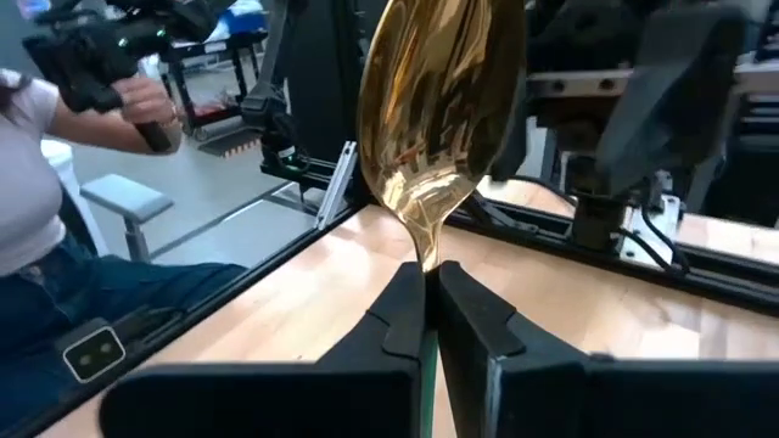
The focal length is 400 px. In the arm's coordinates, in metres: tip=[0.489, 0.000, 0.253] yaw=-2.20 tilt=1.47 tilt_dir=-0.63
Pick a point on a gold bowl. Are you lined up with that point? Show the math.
Gold bowl: at (444, 99)
Where the gripper would land if it went straight down: (427, 285)
Gap right in the picture ≈ 0.004 m
Gap up in the picture ≈ 0.006 m
Picture right, in the arm's axes = (cos(yaw), sin(yaw)) = (cos(-2.20), sin(-2.20)) = (-0.589, -0.808)
Picture up, in the arm's axes = (-sin(yaw), cos(yaw)) = (0.808, -0.589)
Move = gap right × picture right + gap up × picture up = 0.004 × (-0.589, -0.808) + 0.006 × (0.808, -0.589) = (0.002, -0.007) m
Goal = tip + move = (0.489, 0.000) + (0.002, -0.007) = (0.491, -0.007) m
Length of the move = √(0.002² + (-0.007)²) = 0.007 m
Lined up (within 0.02 m)? 0.007 < 0.02, so yes
